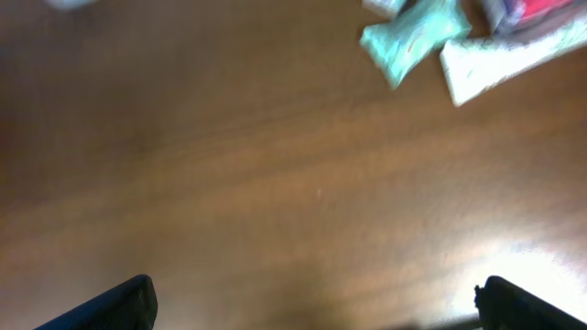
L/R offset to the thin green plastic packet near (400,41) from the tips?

Right: 112 mm.

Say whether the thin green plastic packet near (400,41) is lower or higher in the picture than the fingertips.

Higher.

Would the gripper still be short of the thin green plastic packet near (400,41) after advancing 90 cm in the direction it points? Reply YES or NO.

NO.

